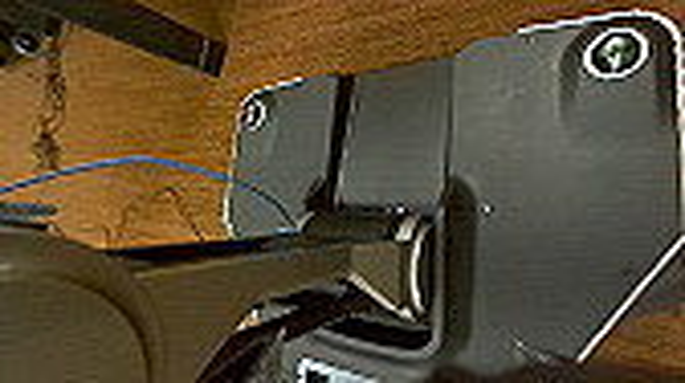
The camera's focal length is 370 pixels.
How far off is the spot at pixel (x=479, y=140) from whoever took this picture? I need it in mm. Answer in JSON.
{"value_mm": 456}
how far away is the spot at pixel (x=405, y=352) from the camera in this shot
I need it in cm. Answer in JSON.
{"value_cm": 43.5}
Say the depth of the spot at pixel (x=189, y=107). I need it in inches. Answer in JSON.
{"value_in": 43.7}
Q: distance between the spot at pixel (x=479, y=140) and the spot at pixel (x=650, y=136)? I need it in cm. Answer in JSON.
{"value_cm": 16.5}
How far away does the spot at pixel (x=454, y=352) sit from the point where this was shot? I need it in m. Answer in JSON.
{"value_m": 0.425}
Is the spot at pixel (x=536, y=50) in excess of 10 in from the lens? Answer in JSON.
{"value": true}
